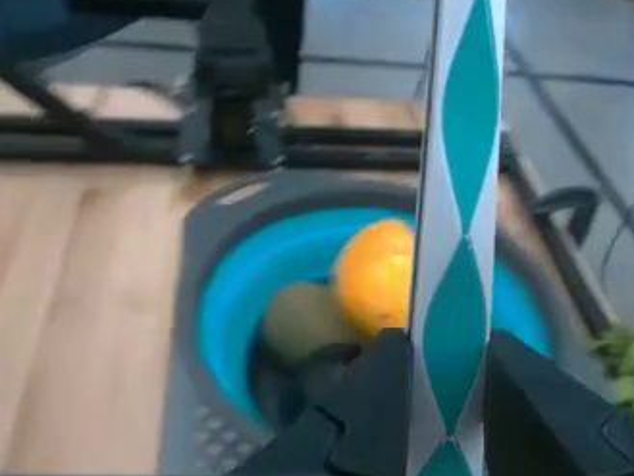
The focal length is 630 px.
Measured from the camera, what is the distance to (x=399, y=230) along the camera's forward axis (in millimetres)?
310

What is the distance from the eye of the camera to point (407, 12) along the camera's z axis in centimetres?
345.4

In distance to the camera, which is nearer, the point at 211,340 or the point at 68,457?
the point at 211,340

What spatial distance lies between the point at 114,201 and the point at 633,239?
1978 millimetres

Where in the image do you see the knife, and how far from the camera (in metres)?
(457, 126), 0.094 metres

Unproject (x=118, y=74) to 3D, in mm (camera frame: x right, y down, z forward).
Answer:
(-741, -621, 2485)

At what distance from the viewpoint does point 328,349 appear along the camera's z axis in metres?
0.32

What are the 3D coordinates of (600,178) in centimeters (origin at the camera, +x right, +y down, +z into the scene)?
(115.6, -24.5, 242.2)

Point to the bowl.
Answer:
(226, 313)

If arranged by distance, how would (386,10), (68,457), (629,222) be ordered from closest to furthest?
(68,457)
(629,222)
(386,10)

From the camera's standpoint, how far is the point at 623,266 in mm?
2030

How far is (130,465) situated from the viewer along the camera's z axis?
1.589ft

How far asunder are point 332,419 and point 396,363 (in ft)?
0.06

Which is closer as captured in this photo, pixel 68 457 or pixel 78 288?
pixel 68 457

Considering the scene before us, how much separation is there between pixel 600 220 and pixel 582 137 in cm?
60.0

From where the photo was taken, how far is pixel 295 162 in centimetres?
78.0

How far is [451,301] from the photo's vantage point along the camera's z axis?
3.85 inches

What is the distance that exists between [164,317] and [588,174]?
2248 mm

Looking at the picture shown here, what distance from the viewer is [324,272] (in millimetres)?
387
